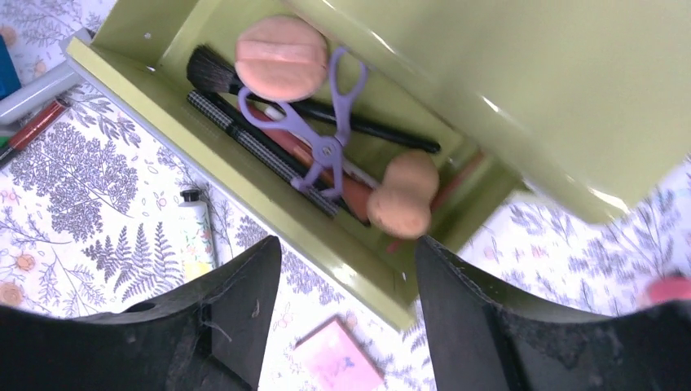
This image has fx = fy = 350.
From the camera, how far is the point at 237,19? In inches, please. 9.3 in.
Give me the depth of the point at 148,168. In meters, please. 0.334 m.
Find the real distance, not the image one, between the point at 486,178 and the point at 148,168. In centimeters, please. 30.0 cm.
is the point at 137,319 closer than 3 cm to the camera No.
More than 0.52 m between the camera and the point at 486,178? No.
